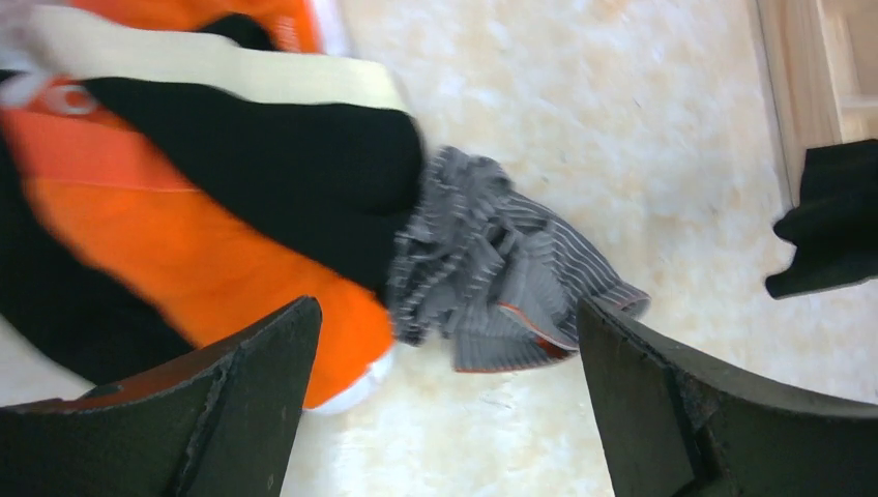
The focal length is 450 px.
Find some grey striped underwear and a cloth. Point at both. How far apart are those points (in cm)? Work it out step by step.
Grey striped underwear: at (495, 269), depth ≈ 27.5 cm
Cloth: at (827, 227), depth ≈ 21.7 cm
Gap in the image plane ≈ 15.9 cm
Depth gap = 27.5 - 21.7 = 5.8 cm
Total distance = √(gap in the image plane² + depth gap²) = √(15.9² + 5.8²) = 16.9 cm
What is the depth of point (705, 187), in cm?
39.8
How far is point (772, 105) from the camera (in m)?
0.43
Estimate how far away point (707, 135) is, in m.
0.40
